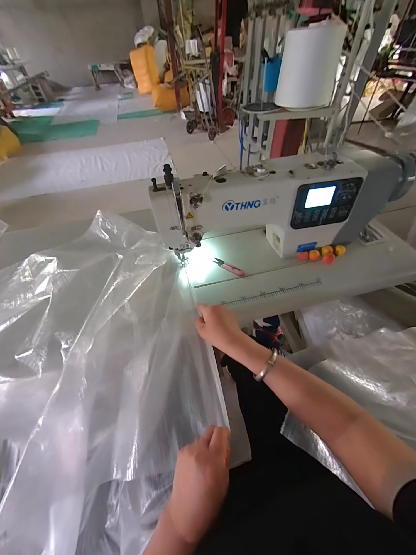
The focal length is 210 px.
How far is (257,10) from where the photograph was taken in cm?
123.0

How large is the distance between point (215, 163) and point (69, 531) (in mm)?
2807

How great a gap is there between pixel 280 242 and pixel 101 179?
8.006ft

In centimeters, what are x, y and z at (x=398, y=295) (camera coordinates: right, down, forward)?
(81.9, 7.8, 91.6)

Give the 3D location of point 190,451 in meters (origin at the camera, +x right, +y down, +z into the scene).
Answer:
(-0.023, 0.237, 0.290)

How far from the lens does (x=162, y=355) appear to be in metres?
0.418

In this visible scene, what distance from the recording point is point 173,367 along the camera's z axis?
405 mm

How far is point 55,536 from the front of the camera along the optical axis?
1.438 feet

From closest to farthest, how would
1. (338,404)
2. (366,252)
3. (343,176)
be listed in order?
(338,404) < (343,176) < (366,252)

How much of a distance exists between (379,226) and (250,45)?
5.361 ft

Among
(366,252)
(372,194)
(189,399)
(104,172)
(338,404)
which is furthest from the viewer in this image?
(104,172)

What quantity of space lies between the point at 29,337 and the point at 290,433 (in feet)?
1.884

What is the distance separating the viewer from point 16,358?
1.433 ft

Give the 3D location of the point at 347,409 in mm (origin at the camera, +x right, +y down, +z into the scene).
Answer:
(203, 192, 311)

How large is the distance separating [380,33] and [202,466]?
2.076 metres

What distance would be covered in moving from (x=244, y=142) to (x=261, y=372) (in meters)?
1.985

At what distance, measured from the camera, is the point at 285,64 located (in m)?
0.589

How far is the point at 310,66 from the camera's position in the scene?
22.88 inches

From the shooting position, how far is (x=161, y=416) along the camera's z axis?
1.202 feet

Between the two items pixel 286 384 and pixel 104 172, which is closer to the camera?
pixel 286 384

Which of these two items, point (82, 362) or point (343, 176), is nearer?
point (82, 362)

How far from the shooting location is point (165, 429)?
35.7 centimetres
